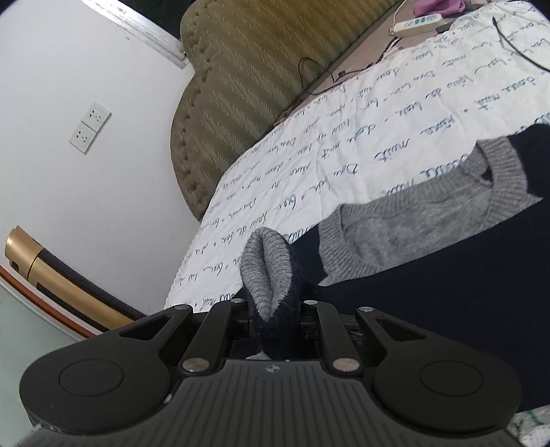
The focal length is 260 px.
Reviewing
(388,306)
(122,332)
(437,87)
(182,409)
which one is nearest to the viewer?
(182,409)

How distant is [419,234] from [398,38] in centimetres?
73.9

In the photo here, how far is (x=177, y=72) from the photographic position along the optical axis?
0.735m

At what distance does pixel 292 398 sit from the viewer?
4.6cm

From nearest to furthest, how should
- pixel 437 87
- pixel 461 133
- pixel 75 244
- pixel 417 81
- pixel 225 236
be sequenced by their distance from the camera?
pixel 461 133 < pixel 437 87 < pixel 417 81 < pixel 225 236 < pixel 75 244

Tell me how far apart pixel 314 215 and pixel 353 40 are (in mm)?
1005

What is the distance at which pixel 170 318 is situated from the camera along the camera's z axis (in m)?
0.081

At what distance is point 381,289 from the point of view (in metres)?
0.162

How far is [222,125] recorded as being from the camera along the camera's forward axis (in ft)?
2.602

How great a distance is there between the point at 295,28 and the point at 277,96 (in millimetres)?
311

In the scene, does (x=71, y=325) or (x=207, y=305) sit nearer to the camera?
(x=207, y=305)

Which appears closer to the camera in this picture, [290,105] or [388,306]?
[388,306]

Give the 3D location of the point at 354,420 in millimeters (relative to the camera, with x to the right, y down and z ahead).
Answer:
(16, 37, 38)

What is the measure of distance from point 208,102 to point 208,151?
17.1 centimetres

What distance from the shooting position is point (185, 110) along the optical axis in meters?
0.748

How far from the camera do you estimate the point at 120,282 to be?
85.0 cm

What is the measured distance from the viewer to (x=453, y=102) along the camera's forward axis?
20.7 cm

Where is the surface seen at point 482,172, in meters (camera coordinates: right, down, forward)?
(0.165, -0.045, 0.146)

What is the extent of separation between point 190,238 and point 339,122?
2.279 ft

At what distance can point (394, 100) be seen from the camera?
29.7 centimetres

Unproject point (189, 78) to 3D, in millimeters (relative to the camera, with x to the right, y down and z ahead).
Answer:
(-292, -531, 754)

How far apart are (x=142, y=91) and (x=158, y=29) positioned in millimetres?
290

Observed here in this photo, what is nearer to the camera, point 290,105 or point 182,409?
point 182,409
